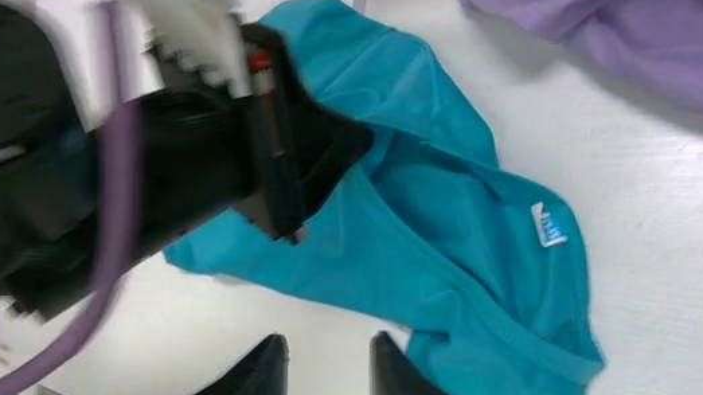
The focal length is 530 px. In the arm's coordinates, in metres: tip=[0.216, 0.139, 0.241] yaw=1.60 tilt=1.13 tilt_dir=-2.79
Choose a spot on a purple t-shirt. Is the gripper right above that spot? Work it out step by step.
Purple t-shirt: pixel (676, 19)
Going straight down, the gripper lands at: (518, 346)
Offset right in the picture ≈ 0.091 m
Offset up in the picture ≈ 0.180 m
Picture right, in the arm's axes = (cos(yaw), sin(yaw)) = (cos(1.60), sin(1.60)) = (-0.029, 1.000)
Picture up, in the arm's axes = (-sin(yaw), cos(yaw)) = (-1.000, -0.029)
Move = offset right × picture right + offset up × picture up = 0.091 × (-0.029, 1.000) + 0.180 × (-1.000, -0.029) = (-0.183, 0.086) m
New position = tip + move = (0.216, 0.139) + (-0.183, 0.086) = (0.033, 0.225) m
Length of the move = √((-0.183)² + 0.086²) = 0.202 m
Lined up (within 0.02 m)? 0.202 ≥ 0.02, so no
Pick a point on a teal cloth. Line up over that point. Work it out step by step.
Teal cloth: pixel (444, 245)
Going straight down, the gripper lands at: (518, 346)
Offset right in the picture ≈ -0.045 m
Offset up in the picture ≈ 0.064 m
Picture right, in the arm's axes = (cos(yaw), sin(yaw)) = (cos(1.60), sin(1.60)) = (-0.029, 1.000)
Picture up, in the arm's axes = (-sin(yaw), cos(yaw)) = (-1.000, -0.029)
Move = offset right × picture right + offset up × picture up = -0.045 × (-0.029, 1.000) + 0.064 × (-1.000, -0.029) = (-0.063, -0.047) m
New position = tip + move = (0.216, 0.139) + (-0.063, -0.047) = (0.153, 0.092) m
Length of the move = √((-0.063)² + (-0.047)²) = 0.079 m
Lined up already (within 0.02 m)? 0.079 ≥ 0.02, so no
